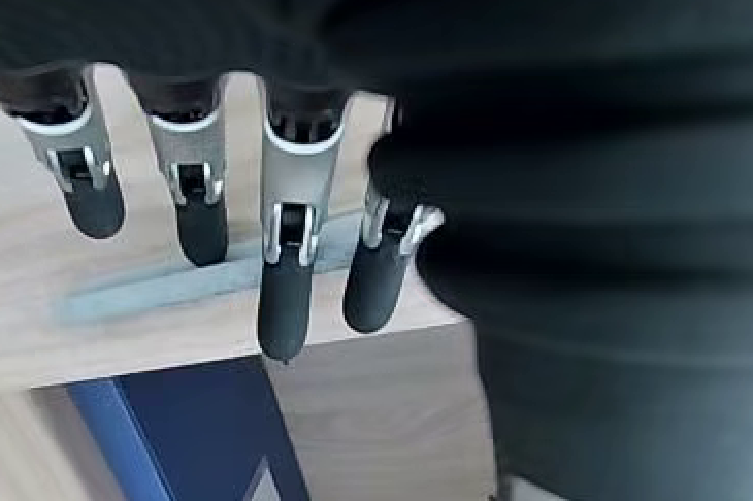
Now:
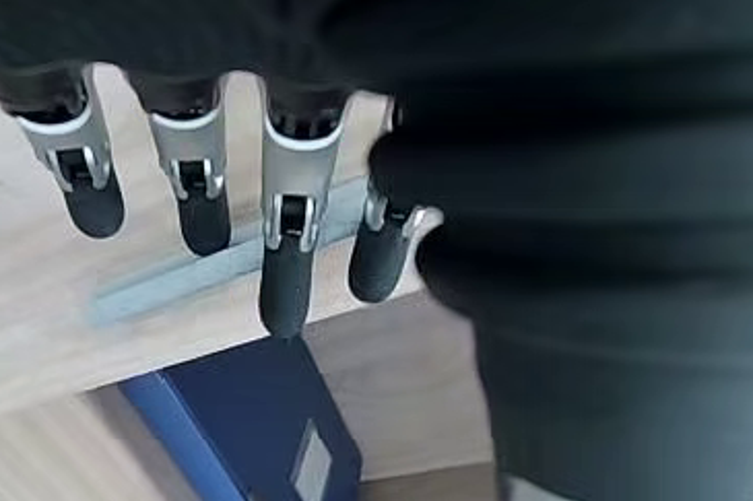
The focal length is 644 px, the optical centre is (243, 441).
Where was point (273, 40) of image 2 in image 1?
on the gripper
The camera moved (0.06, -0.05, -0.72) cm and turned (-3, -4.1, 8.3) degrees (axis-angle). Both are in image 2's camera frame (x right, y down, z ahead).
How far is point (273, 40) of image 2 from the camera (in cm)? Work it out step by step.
Same point in image 1: it moves with the camera, so can't triangulate
Estimated depth: about 7.2 cm
